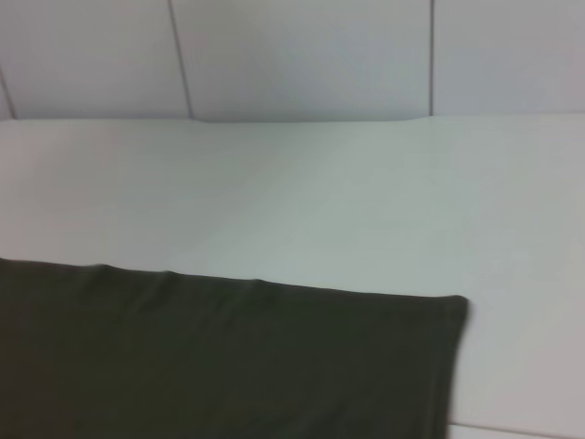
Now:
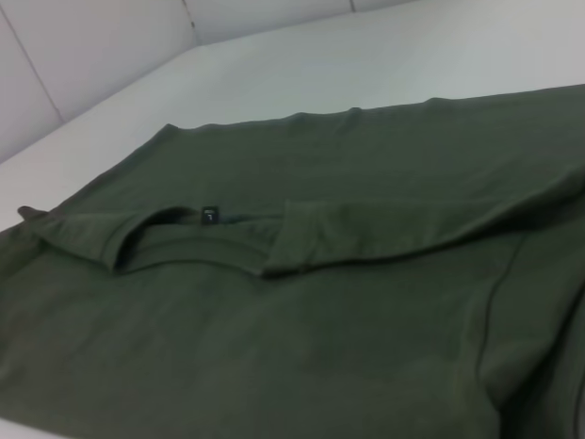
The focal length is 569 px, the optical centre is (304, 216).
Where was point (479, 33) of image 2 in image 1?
[316, 188]
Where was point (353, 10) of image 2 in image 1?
[192, 117]
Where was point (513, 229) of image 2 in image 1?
out of view
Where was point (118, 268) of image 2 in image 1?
out of view
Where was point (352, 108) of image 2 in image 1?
[166, 271]
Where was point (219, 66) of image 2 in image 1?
[25, 154]
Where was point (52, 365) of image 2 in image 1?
out of view
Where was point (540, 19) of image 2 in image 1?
[375, 185]
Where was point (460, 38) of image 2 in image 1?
[296, 189]
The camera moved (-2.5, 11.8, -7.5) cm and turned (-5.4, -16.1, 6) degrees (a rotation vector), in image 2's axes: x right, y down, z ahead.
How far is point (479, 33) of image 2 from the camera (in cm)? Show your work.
Same point in image 1: (316, 188)
Lens distortion: small
Corrected for the turn = (316, 188) rotated by (5.4, 16.1, -6) degrees = (476, 121)
Parallax in y = 121 - 33 = 88 px
Pixels from centre = 121 - 216 = -95 px
Depth = (focal length * move down - pixels from centre * move ahead) / parallax = (569 * 11.8 - (-95) * (-7.5)) / 88 = (6714.2 - 712.5) / 88 = 6001.7 / 88 = 68.2 cm
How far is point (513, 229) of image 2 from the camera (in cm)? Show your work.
Same point in image 1: out of view, so can't triangulate
Depth ~ 33.6 cm
